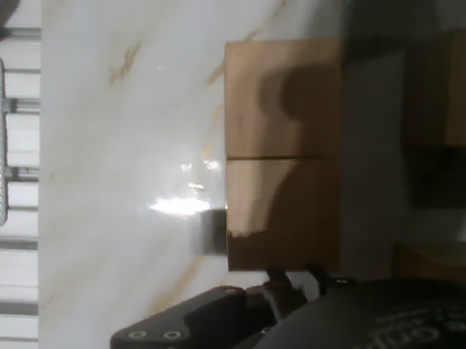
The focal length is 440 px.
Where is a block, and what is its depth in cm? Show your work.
Pixel: (462, 80)
Edge pixels: (462, 29), (462, 145)
Size in the image = 145 − 29 = 116 px
Actual size ≈ 5.5 cm
Distance = focal length × actual size / size in the image = 440 × 5.5 / 116 = 20.9 cm
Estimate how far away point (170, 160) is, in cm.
27.5
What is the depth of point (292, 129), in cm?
21.5
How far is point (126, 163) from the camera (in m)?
0.28
